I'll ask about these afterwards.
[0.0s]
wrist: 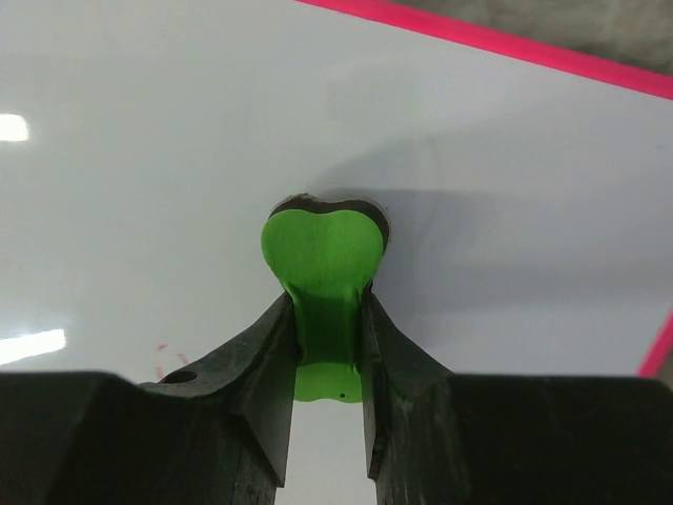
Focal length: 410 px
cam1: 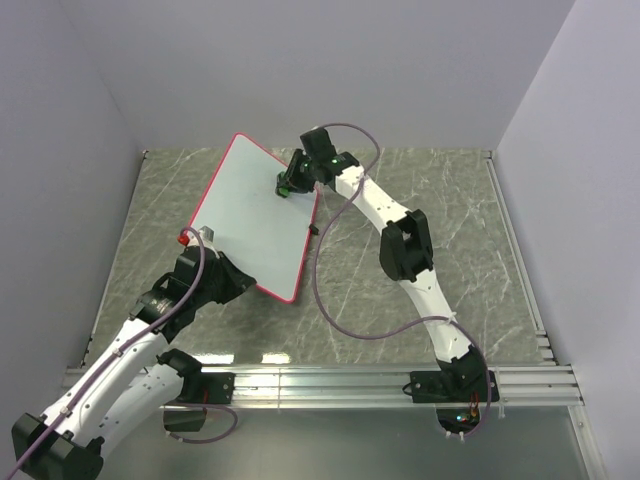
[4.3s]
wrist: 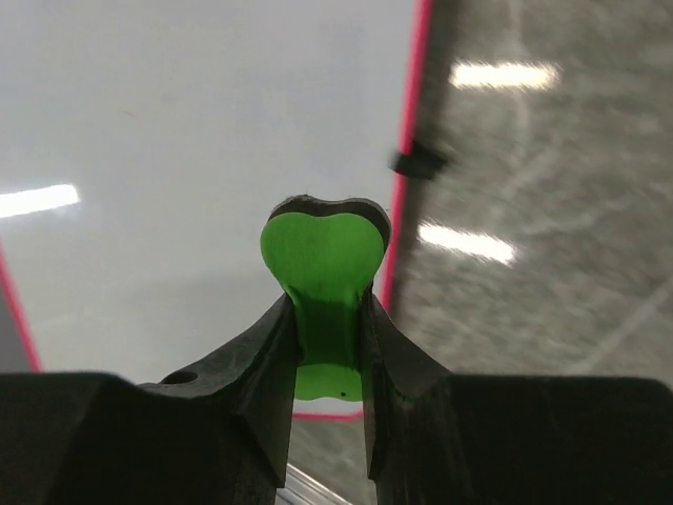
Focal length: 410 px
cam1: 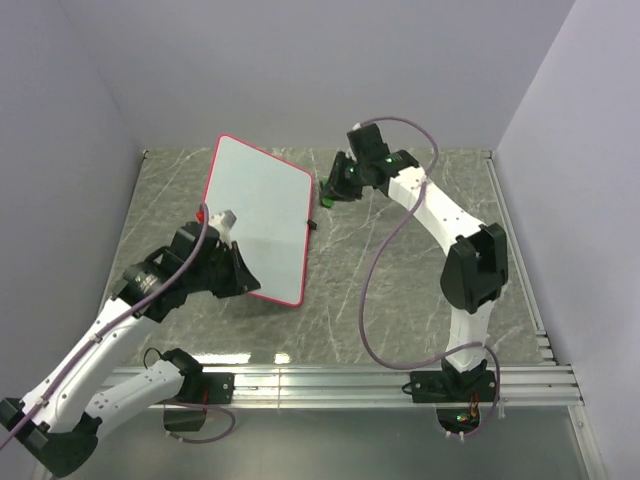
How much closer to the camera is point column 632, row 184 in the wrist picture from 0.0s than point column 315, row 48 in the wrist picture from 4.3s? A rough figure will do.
10 cm.

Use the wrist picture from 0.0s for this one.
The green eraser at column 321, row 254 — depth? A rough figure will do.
Roughly 12 cm.

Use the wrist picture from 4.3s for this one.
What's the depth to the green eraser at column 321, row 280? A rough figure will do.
Roughly 13 cm.

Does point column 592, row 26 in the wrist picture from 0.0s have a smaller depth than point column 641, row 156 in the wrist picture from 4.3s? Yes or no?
Yes.

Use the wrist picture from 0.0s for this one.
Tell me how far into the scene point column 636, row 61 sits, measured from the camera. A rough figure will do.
Roughly 14 cm.

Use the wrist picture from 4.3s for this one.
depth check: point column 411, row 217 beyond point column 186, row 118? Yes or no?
Yes.

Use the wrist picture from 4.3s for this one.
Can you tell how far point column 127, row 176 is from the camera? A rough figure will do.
Roughly 28 cm.

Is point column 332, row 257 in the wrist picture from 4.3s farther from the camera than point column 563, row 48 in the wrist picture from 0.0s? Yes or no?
No.

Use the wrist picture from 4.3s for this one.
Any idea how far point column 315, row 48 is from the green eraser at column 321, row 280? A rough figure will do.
Roughly 18 cm.

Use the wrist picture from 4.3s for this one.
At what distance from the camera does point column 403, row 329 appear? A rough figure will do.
Roughly 35 cm.

